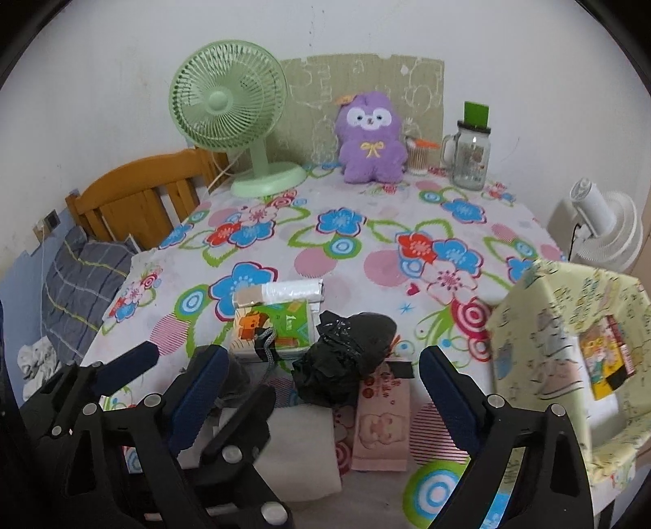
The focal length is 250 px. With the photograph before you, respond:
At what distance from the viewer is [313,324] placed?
0.760 feet

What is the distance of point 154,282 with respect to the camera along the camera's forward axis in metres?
0.313

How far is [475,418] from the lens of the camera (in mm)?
61

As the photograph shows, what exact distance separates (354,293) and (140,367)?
21.2cm

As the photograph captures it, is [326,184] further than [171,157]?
No

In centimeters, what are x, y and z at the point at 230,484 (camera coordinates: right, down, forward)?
(-2.8, 6.3, 5.3)

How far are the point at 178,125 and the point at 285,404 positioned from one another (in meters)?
0.479

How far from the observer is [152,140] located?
55.0 cm

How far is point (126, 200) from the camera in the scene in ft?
2.190

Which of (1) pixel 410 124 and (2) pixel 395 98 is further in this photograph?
(1) pixel 410 124

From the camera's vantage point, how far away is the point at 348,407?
0.177 m

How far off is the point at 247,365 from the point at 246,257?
0.534 ft

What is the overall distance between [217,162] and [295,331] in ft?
1.874

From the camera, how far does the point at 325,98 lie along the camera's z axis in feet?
1.558

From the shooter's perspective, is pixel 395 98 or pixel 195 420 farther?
pixel 395 98

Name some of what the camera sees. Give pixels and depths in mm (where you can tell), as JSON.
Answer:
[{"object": "crumpled black bag", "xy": [350, 346], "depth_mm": 172}, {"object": "pink packet", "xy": [383, 419], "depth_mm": 158}, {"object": "white folded sheet", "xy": [301, 440], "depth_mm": 145}, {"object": "yellow-green fabric box", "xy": [562, 326]}]

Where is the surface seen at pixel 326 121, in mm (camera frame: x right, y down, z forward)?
(6, -377, 514)

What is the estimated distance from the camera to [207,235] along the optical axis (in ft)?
1.274
